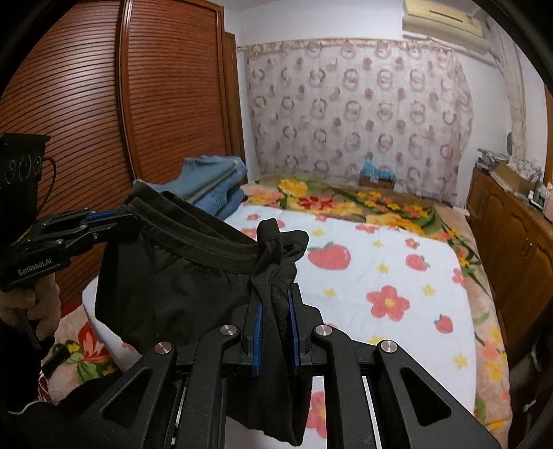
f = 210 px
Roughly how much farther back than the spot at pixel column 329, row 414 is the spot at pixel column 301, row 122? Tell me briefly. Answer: By about 1.783 metres.
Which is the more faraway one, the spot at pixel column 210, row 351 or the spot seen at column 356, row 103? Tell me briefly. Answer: the spot seen at column 356, row 103
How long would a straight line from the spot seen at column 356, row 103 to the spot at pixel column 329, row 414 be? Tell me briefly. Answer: Somewhere around 2.020 metres.
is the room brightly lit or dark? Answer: the room is brightly lit.
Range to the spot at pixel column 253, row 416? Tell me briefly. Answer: Close to 0.092 metres.
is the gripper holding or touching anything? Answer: yes, it's holding a piece of black cloth.
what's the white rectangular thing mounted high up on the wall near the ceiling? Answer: an air conditioner
